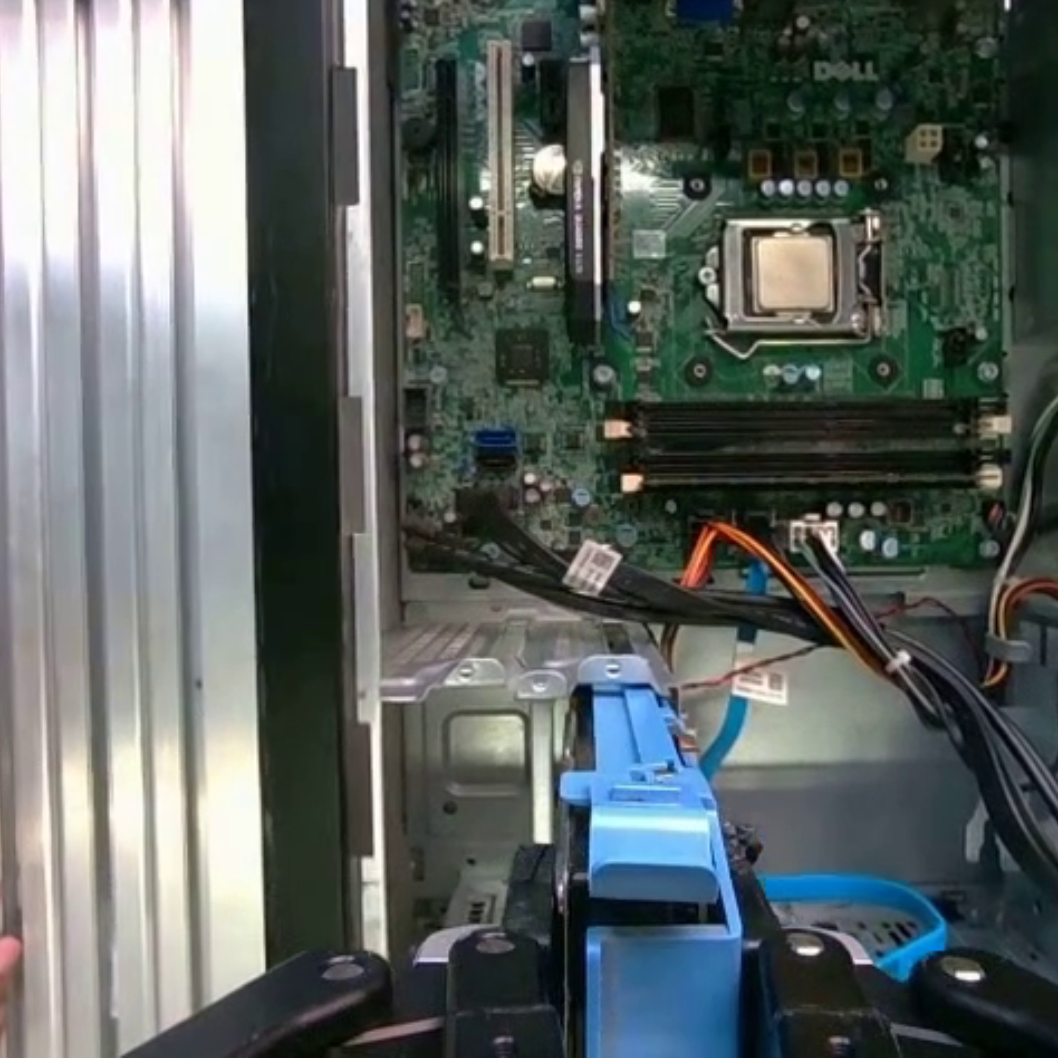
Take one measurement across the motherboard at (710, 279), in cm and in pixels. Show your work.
Actual size ≈ 24.2 cm
Edges: (402, 279), (1001, 279)
Apparent size = 1001 − 402 = 599 px
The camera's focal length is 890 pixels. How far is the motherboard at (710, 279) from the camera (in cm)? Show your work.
Distance = focal length × actual size ÷ apparent size = 890 × 24.2 ÷ 599 = 36.0 cm
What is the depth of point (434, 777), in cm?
37.2
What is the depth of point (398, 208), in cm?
35.3
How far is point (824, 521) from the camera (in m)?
0.353
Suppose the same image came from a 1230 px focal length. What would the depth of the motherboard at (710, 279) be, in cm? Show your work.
Distance = focal length × actual size ÷ apparent size = 1230 × 24.2 ÷ 599 = 49.7 cm
